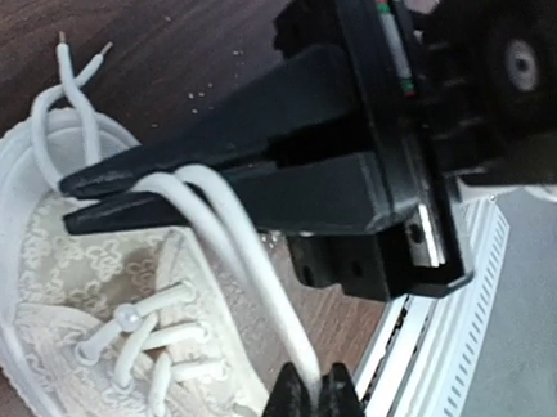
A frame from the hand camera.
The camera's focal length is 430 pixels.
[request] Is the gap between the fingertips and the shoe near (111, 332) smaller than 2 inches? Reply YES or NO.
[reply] NO
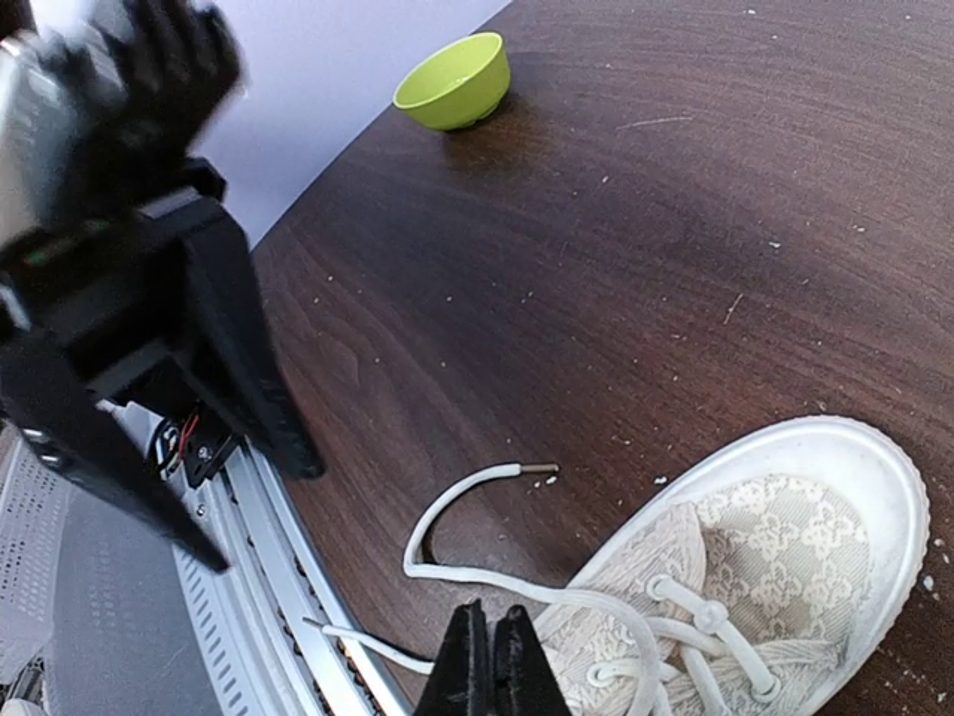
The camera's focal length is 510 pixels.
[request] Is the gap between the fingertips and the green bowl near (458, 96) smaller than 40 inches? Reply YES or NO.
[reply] YES
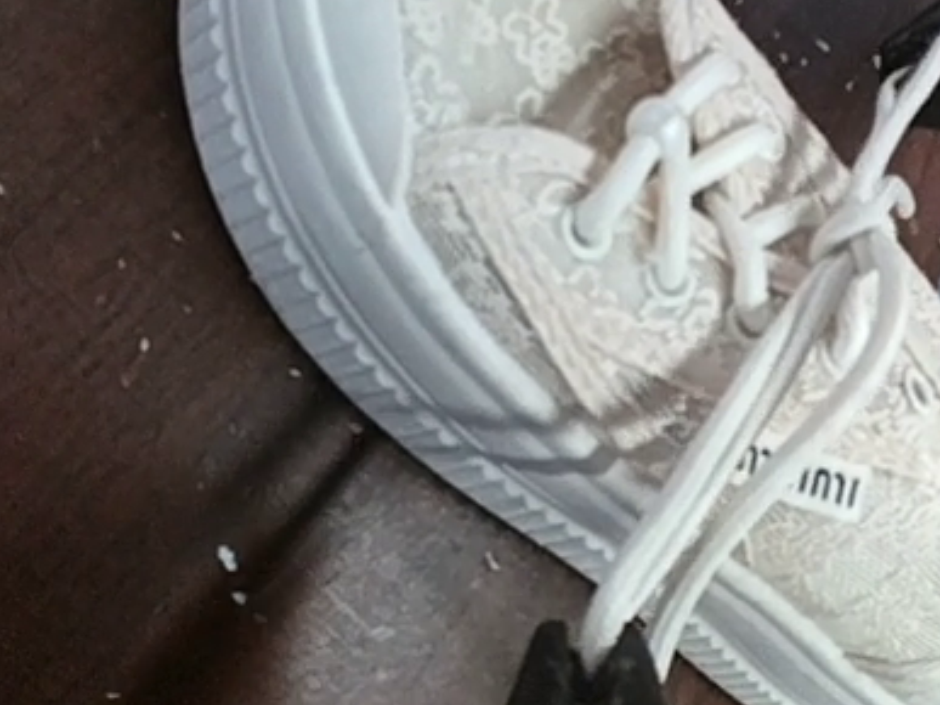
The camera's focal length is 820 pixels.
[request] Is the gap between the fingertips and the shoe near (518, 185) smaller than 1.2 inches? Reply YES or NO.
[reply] NO
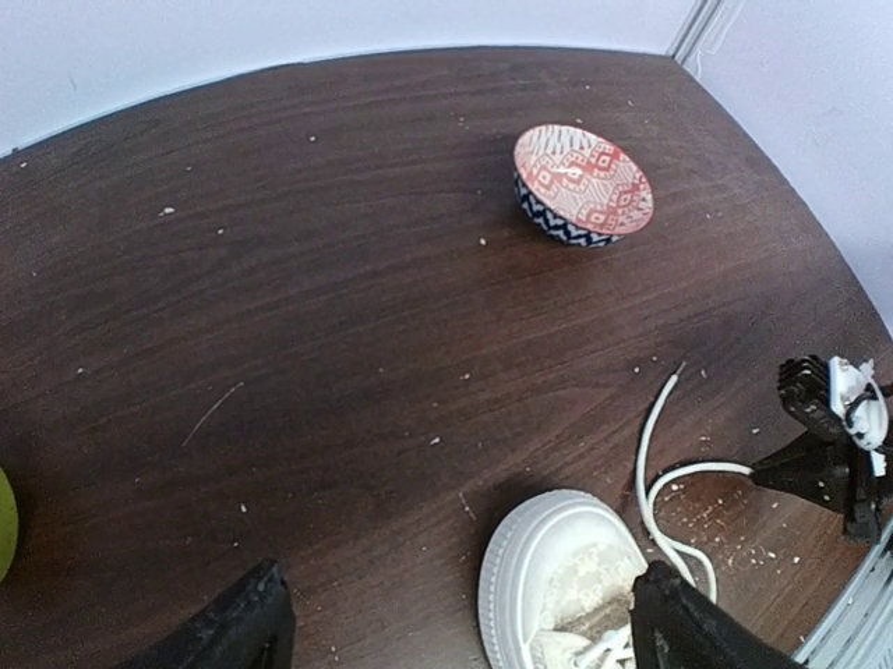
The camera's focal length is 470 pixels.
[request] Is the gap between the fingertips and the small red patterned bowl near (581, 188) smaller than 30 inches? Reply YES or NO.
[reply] YES
